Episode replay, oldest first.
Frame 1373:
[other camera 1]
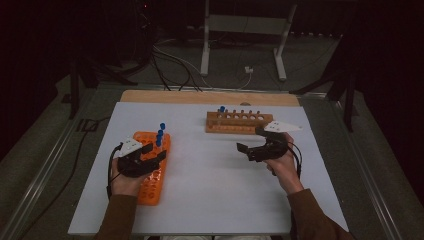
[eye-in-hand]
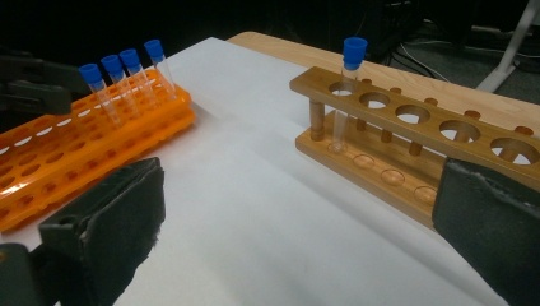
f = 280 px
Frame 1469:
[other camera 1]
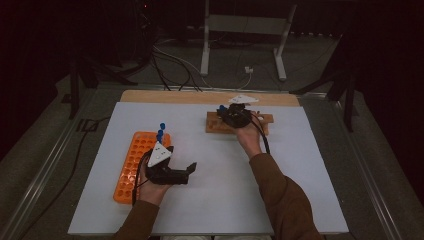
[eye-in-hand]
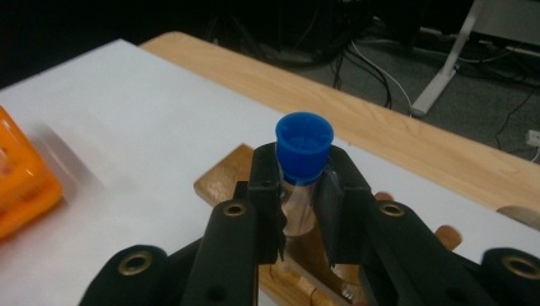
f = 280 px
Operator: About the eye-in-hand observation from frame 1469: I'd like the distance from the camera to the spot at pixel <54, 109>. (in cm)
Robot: Roughly 32.2 cm.
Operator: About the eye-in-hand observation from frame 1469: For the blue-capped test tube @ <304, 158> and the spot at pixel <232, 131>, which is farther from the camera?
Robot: The spot at pixel <232, 131>.
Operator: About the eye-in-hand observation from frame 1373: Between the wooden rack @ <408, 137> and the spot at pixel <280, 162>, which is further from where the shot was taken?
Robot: The spot at pixel <280, 162>.
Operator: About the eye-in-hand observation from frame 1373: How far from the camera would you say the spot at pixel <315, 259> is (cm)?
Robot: Roughly 21.7 cm.
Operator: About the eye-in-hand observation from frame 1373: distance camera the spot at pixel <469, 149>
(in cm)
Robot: Roughly 16.5 cm.
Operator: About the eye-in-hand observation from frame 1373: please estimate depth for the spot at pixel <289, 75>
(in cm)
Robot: Roughly 43.0 cm.
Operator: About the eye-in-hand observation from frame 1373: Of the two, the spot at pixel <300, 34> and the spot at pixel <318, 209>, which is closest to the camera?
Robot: The spot at pixel <318, 209>.
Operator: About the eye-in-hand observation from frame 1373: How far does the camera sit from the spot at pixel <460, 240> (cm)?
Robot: Roughly 7.7 cm.
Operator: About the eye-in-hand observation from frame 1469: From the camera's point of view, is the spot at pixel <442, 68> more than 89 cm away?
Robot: Yes.
